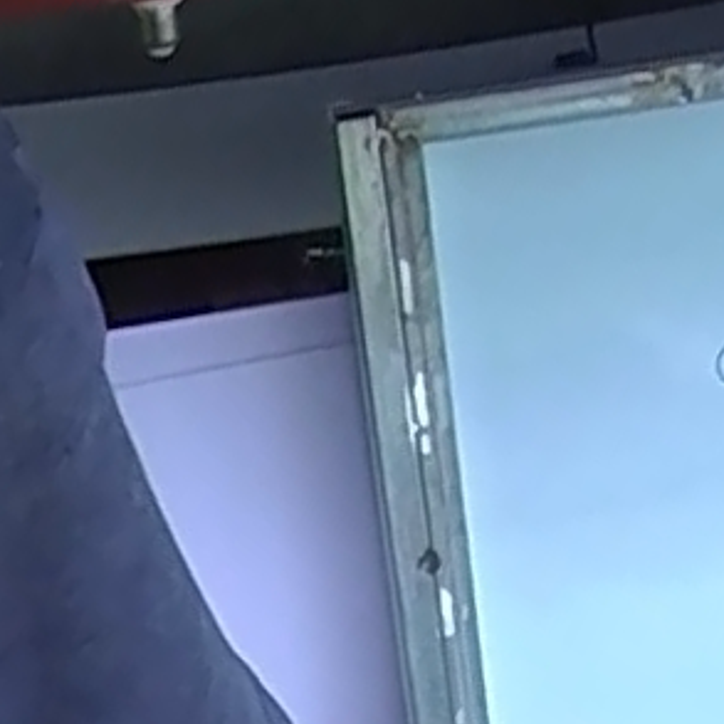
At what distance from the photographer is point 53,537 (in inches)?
8.71

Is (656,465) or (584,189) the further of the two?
(656,465)

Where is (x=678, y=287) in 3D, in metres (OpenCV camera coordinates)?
(0.163, -0.038, 0.713)

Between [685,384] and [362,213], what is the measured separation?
221 millimetres

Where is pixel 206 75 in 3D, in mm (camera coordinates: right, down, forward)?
(-76, -140, 668)

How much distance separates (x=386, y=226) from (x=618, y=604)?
0.328 meters

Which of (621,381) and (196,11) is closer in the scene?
(196,11)

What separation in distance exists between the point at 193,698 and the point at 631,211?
1.543ft

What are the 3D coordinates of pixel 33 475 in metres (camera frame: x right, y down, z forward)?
(-0.051, 0.018, 0.216)

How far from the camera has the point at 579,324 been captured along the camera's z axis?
750mm

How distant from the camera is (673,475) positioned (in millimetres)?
791

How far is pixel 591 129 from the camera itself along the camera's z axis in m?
0.647

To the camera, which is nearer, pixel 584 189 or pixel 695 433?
pixel 584 189

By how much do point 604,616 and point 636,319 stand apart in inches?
8.59

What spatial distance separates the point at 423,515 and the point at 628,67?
0.250 meters

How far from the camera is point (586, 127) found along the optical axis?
646mm

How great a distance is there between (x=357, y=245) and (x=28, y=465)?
45.4cm

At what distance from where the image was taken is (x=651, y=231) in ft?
2.270

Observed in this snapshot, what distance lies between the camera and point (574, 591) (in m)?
0.857

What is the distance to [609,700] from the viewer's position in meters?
0.880

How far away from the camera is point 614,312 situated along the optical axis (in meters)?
0.734
